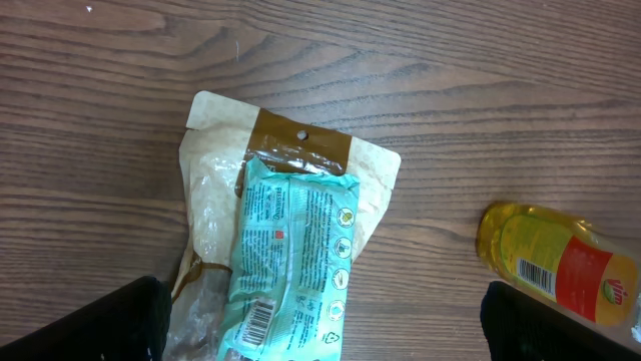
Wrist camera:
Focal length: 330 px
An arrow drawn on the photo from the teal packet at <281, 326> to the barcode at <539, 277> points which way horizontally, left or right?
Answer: Right
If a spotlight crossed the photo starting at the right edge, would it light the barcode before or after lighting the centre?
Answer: Before
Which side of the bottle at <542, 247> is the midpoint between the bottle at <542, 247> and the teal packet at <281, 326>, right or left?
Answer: Left
